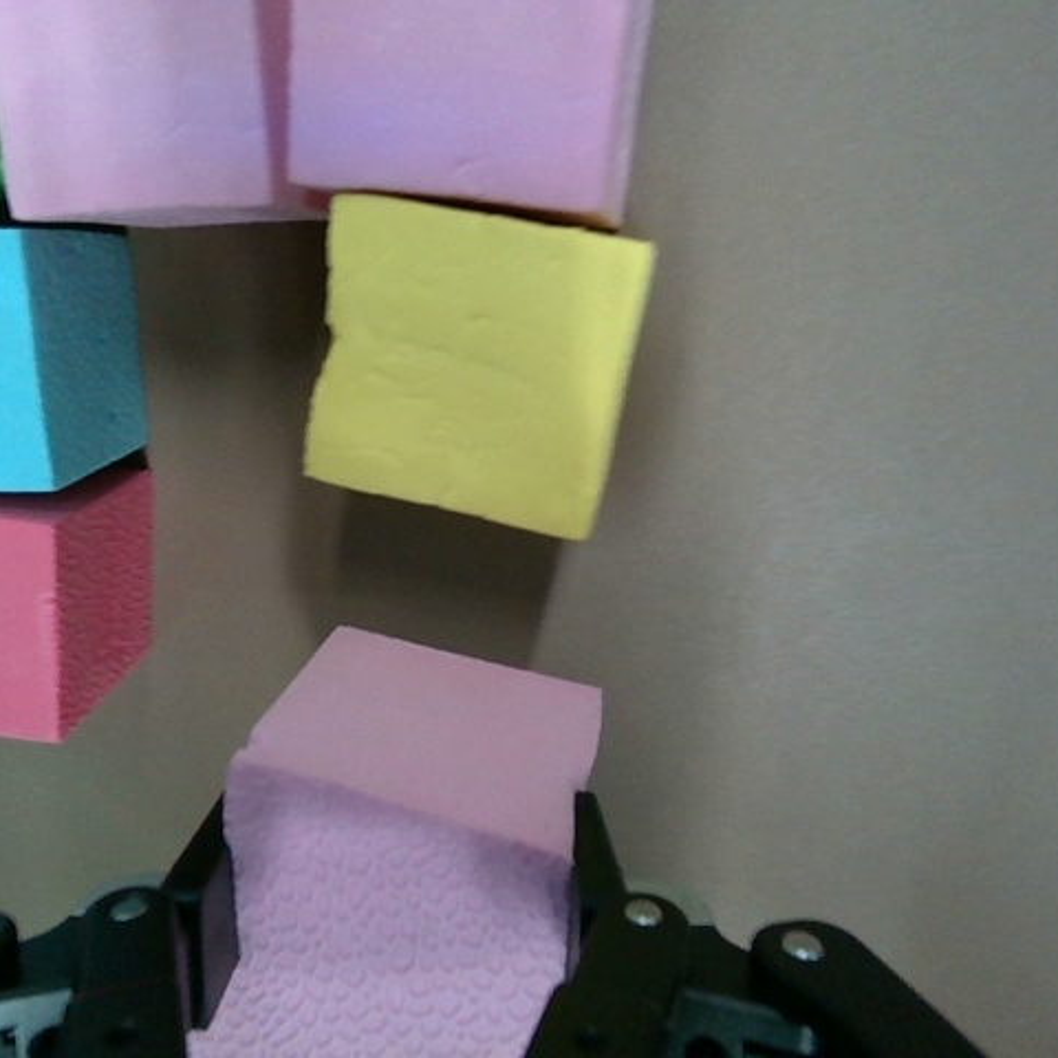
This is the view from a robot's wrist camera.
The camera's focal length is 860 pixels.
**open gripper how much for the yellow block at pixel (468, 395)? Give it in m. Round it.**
0.06m.

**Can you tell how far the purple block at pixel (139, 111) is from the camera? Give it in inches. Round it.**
7in.

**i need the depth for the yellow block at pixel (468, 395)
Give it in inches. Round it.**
7in.

